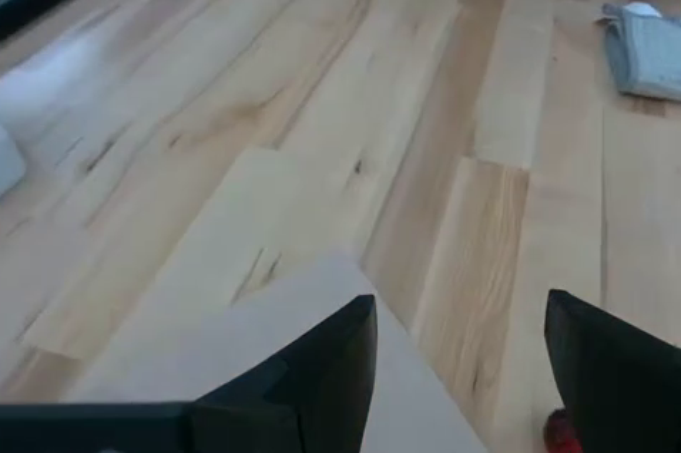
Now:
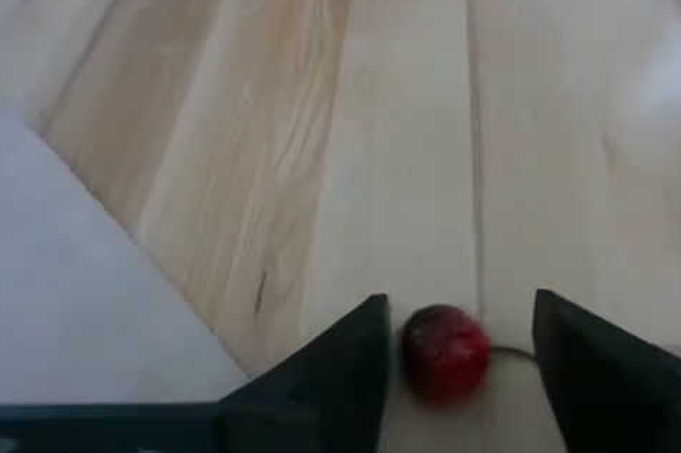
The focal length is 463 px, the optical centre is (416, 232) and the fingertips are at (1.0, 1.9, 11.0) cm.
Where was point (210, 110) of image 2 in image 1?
[446, 262]
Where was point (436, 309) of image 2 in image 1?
[570, 414]
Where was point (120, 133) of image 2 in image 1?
[399, 272]
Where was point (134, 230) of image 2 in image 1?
[410, 331]
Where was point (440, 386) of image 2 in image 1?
out of view
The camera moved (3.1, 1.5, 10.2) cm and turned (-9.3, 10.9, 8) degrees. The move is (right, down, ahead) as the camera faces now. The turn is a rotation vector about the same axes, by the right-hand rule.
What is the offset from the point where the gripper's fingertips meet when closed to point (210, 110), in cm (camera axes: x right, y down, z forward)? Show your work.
In image 1: (446, 262)
Lens distortion: small
With the camera's turn undone = (446, 262) rotated by (9.3, -10.9, -8) degrees = (356, 188)
Disparity in x = 356 − 210 = 146 px
Pixels from centre = 356 − 416 = -60 px
Depth = (focal length × move right − pixels from centre × move ahead) ÷ disparity = (463 × 3.1 − (-60) × 10.2) ÷ 146 = (1435.3 − (-612)) ÷ 146 = 2047.3 ÷ 146 = 14.0 cm
Right of the camera = (x − centre x) × depth ÷ focal length = (210 − 416) × 14.0 ÷ 463 = -6.2 cm
Down from the camera = (y − centre y) × depth ÷ focal length = (110 − 232) × 14.0 ÷ 463 = -3.7 cm
Offset = (right, down, depth) − fingertips = (-6.2, -3.7, 14.0) − (1.0, 1.9, 11.0) = (-7.2, -5.6, 3.0) cm
Between the fingers? no
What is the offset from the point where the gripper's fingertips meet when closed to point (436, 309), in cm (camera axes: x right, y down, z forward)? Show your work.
In image 1: (570, 414)
Lens distortion: too large to triangulate
Depth ≈ 10.1 cm
Right of the camera = (x − centre x) × depth ÷ focal length = (436 − 416) × 10.1 ÷ 463 = 0.4 cm
Down from the camera = (y − centre y) × depth ÷ focal length = (309 − 232) × 10.1 ÷ 463 = 1.7 cm
Offset = (right, down, depth) − fingertips = (0.4, 1.7, 10.1) − (1.0, 1.9, 11.0) = (-0.6, -0.2, -0.9) cm
Between the fingers? yes
